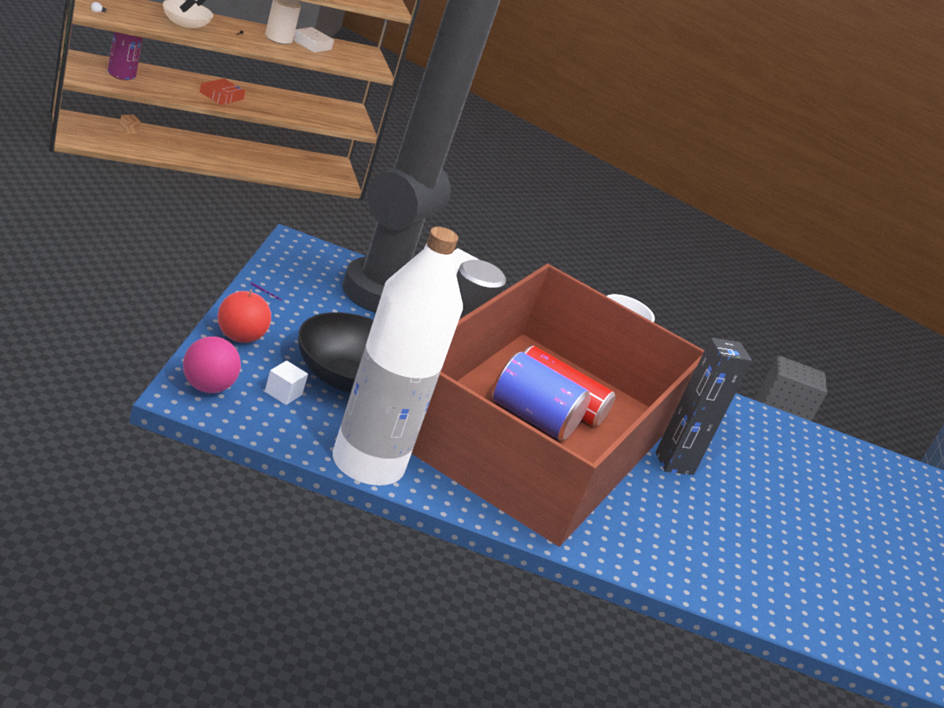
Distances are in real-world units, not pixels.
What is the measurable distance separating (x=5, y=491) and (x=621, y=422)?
115.4cm

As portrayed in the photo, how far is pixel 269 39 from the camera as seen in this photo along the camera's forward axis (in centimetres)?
336.9

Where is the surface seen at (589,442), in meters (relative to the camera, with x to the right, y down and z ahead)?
(0.154, 0.116, 1.651)

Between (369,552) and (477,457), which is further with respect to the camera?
(369,552)

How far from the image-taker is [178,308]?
285.5 cm

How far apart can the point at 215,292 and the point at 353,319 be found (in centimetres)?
138.3

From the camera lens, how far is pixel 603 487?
59.54 inches

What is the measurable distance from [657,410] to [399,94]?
2978 mm

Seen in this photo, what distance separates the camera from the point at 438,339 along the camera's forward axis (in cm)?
135.1

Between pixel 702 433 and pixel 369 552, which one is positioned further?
pixel 369 552

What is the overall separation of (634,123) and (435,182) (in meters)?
2.736

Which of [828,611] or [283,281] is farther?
[283,281]

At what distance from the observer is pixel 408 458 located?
1.462 m

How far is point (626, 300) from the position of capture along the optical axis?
1840mm

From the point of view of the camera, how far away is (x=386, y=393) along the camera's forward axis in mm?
1381

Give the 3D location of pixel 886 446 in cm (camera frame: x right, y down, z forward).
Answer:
(109.5, 24.4, 332.8)

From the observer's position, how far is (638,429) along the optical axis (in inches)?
59.57

